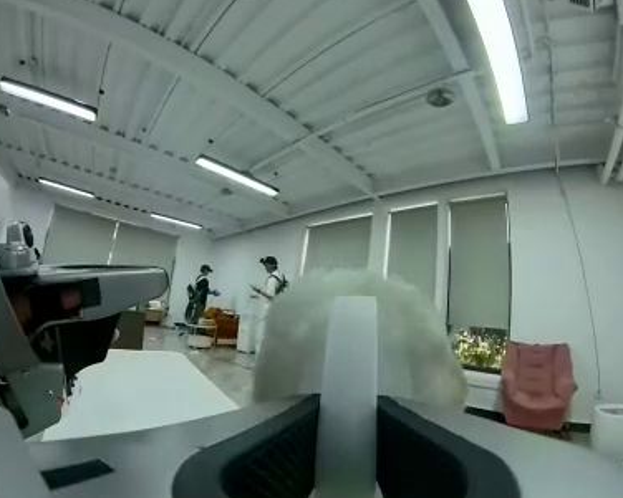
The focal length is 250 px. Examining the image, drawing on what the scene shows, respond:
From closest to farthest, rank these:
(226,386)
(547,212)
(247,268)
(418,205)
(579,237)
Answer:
(579,237), (547,212), (226,386), (418,205), (247,268)

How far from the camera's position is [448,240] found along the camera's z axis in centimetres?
287.0

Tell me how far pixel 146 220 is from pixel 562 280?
7465 mm

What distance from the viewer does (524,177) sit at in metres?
2.242

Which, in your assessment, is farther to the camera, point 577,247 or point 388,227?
point 388,227

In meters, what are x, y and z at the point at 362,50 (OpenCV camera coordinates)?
(0.326, -1.491, 1.603)

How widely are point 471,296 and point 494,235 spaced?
788 mm

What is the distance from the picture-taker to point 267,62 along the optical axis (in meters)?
1.853

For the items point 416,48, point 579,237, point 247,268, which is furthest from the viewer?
point 247,268

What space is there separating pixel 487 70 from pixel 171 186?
4.947m

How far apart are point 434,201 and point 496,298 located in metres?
1.488

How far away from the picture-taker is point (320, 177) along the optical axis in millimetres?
3659

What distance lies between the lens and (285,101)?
228.6cm

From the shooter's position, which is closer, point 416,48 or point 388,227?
point 416,48

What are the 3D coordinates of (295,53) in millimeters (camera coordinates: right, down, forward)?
(-164, -1529, 1737)

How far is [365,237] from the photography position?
3788 mm

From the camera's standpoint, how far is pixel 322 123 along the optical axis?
251.2cm

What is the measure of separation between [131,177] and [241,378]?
4042 mm

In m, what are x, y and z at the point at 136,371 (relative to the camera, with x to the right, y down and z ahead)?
(-1.008, 0.660, 1.206)

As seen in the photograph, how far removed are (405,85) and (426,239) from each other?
1.944 meters

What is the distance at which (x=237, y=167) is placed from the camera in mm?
3656

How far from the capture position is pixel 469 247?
2684 millimetres

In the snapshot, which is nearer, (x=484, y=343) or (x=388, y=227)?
(x=484, y=343)
